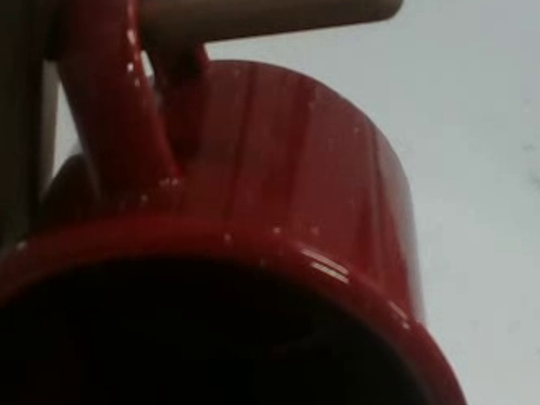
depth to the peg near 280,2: 15.6 centimeters
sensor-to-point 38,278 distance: 15.5 centimeters
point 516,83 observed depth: 55.4 centimeters
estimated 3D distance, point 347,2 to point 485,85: 41.1 centimeters
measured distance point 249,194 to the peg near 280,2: 3.1 centimeters
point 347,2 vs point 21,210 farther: point 21,210
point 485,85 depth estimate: 54.8 centimeters
